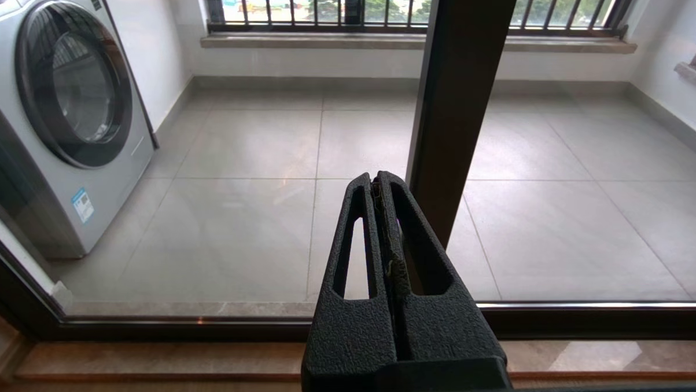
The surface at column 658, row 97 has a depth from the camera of 2.16 metres.
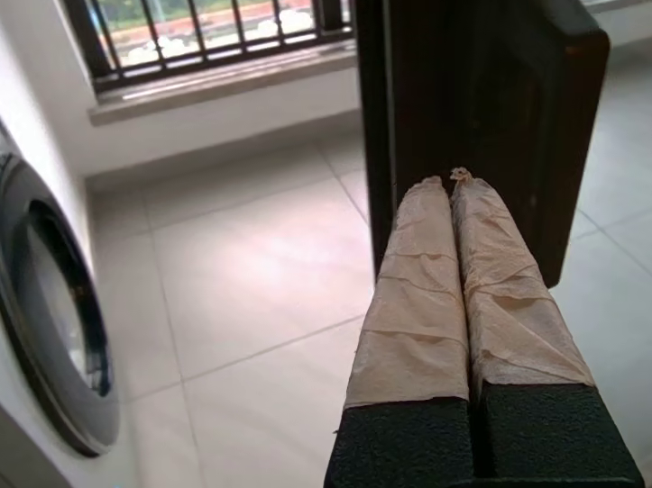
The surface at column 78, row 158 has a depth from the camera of 2.07 metres.
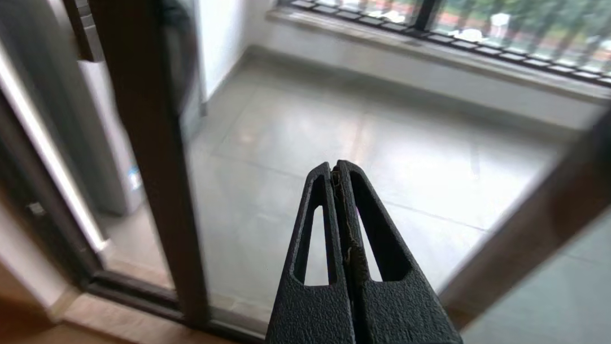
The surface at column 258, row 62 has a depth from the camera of 2.15 metres.
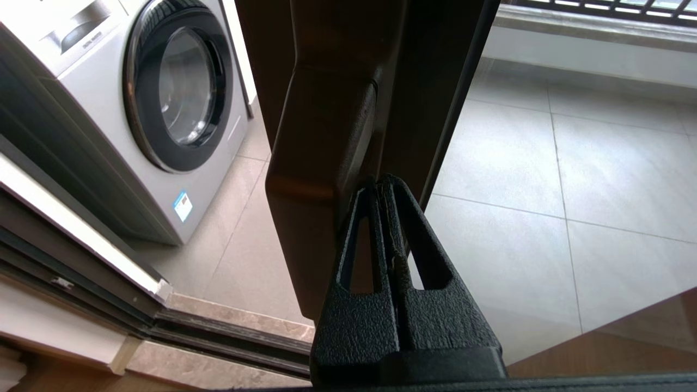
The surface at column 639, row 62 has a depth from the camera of 1.77 metres.
